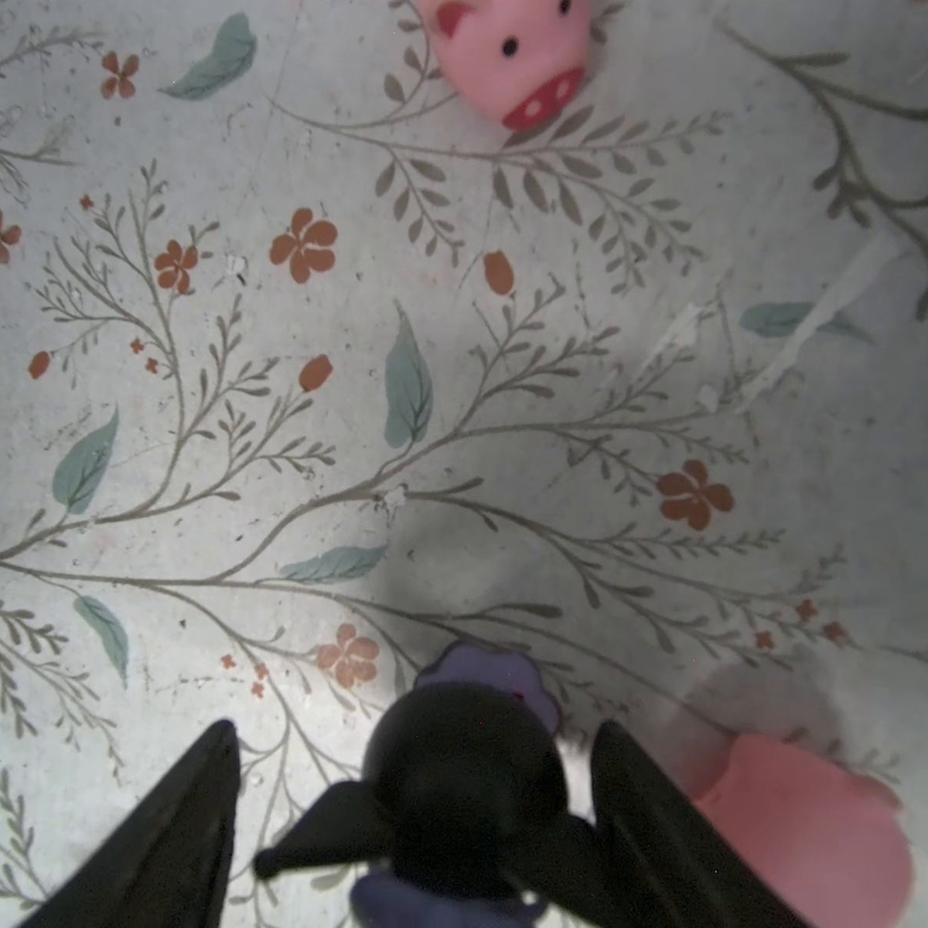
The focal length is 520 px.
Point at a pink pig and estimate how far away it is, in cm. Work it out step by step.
Position in the image: (513, 46)
Edges: (441, 65), (585, 65)
Size in the image = 585 - 441 = 144 px
Actual size: about 2.8 cm
Depth = focal length * actual size / size in the image = 520 * 2.8 / 144 = 10.1 cm
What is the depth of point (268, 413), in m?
0.132
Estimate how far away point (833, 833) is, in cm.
8.9
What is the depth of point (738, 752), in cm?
11.0
